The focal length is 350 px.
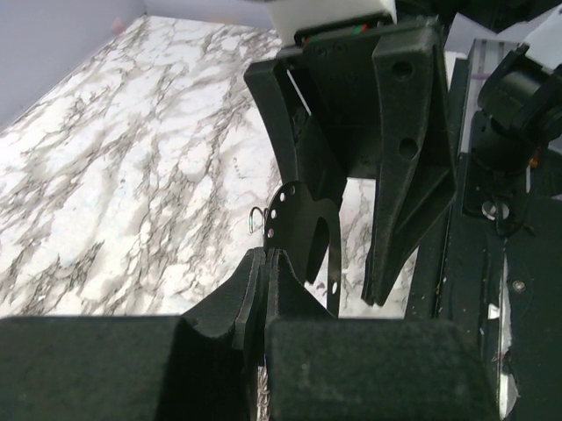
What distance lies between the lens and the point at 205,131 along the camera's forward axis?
55.2cm

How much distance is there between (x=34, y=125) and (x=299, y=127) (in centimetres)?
61.8

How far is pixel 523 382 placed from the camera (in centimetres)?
31.4

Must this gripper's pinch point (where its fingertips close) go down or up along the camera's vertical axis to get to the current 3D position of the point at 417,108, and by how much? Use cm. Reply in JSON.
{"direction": "up", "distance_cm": 6.1}

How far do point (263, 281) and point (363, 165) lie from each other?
13.0 centimetres

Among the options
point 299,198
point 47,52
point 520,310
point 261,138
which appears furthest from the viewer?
point 47,52

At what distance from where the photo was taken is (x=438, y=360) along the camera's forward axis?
0.031 metres

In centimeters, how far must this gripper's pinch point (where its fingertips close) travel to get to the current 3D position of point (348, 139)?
9.1

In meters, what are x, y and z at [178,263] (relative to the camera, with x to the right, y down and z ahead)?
(-0.128, 0.059, 0.417)

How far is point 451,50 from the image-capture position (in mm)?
651

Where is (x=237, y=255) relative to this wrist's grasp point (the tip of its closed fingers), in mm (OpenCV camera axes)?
(-49, 31, 268)

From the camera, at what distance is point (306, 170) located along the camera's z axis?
19.4cm

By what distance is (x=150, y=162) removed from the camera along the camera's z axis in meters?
0.521

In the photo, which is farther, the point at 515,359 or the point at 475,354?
the point at 515,359

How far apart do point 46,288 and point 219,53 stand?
521mm

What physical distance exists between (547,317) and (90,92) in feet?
2.549

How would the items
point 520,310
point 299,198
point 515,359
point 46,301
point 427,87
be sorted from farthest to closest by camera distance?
point 46,301, point 520,310, point 515,359, point 299,198, point 427,87

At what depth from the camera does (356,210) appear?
1.449ft

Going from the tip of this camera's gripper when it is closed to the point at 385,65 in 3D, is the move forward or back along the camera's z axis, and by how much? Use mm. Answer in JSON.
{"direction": "back", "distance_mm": 18}

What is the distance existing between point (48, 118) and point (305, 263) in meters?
0.635

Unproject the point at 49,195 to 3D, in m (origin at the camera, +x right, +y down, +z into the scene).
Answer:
(-0.343, -0.029, 0.499)

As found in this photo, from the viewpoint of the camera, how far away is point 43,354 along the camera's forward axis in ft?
0.103

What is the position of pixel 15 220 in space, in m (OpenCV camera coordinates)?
(-0.376, 0.008, 0.476)

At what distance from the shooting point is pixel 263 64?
17.0 cm

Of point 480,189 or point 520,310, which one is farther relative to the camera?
point 480,189

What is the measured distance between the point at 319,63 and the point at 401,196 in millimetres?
73

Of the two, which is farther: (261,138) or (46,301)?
(261,138)
